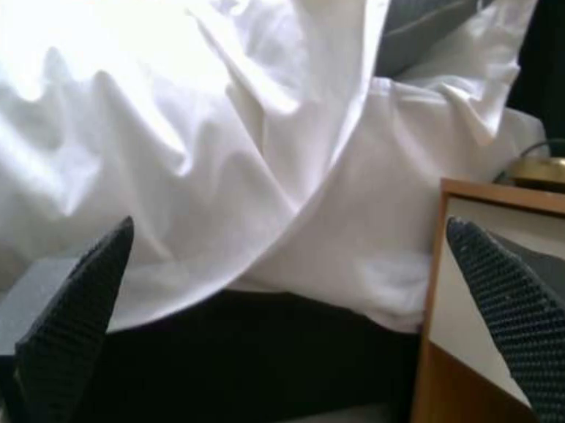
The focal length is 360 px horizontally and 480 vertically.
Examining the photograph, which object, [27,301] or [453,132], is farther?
[453,132]

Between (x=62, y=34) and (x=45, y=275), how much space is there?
267mm

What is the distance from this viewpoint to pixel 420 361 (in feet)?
1.656

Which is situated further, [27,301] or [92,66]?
[92,66]

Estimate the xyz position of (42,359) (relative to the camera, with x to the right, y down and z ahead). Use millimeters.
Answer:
(-52, 24, 73)

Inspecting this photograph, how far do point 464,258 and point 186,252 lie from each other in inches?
10.05

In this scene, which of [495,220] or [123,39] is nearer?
[123,39]

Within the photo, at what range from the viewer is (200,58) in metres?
0.324

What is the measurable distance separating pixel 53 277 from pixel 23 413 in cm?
2.4

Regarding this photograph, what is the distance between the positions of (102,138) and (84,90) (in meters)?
0.033

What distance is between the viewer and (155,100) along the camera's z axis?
30.2 centimetres

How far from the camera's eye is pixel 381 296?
0.469 m

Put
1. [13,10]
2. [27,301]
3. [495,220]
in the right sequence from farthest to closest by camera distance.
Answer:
[495,220] → [13,10] → [27,301]

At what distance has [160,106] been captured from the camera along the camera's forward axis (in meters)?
0.303

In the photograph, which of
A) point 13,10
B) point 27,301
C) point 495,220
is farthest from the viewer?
point 495,220

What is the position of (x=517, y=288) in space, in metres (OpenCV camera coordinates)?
(0.059, 0.014, 0.092)

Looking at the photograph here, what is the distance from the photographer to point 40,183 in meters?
0.267

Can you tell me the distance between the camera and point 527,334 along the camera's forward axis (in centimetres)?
8.9

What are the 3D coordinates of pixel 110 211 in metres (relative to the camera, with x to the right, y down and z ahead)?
(-0.145, 0.000, 0.291)

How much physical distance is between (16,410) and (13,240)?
25.1 centimetres

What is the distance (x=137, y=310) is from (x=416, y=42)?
0.457 metres

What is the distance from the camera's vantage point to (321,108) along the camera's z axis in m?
0.328

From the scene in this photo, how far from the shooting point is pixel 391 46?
517 mm
